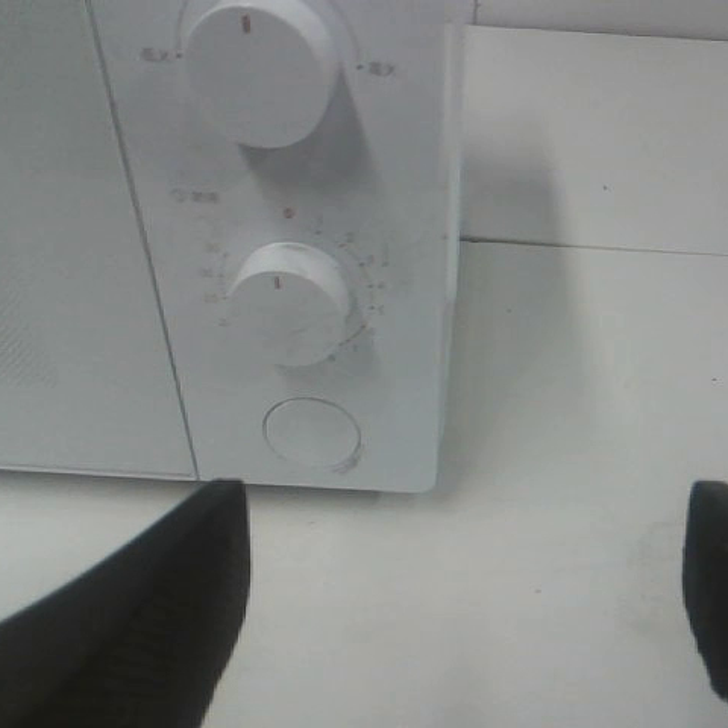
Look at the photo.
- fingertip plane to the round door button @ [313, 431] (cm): 14.9
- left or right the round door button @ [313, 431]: left
